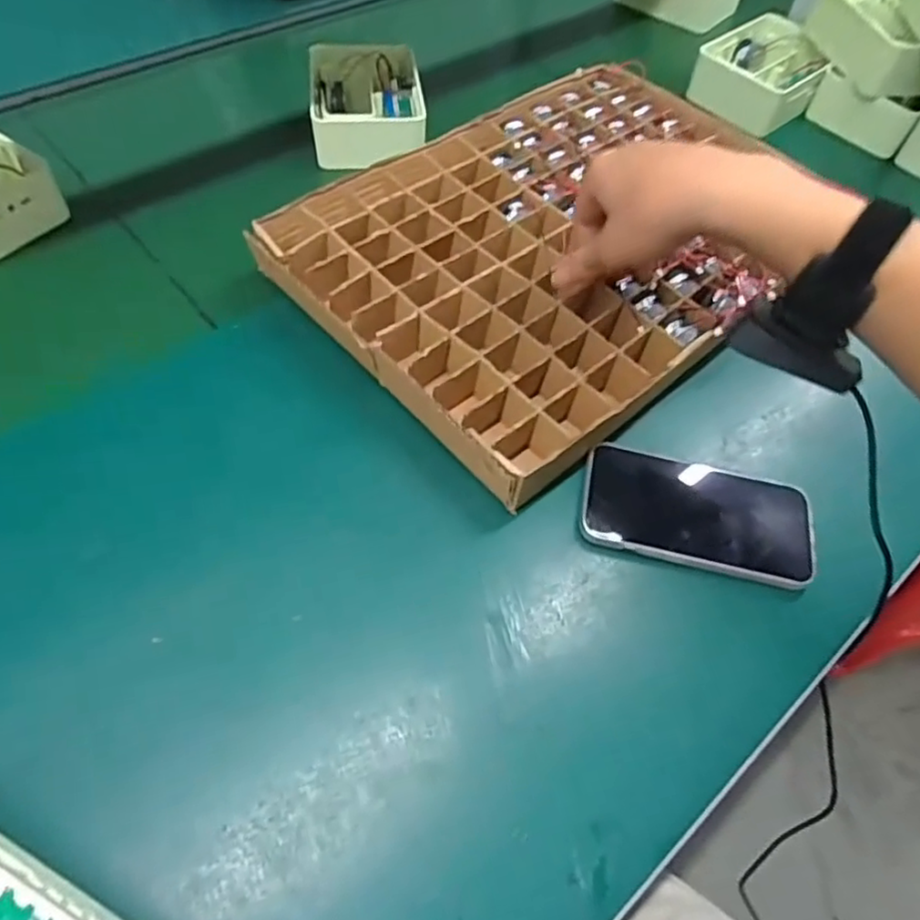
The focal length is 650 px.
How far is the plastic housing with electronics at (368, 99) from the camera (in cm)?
63.9
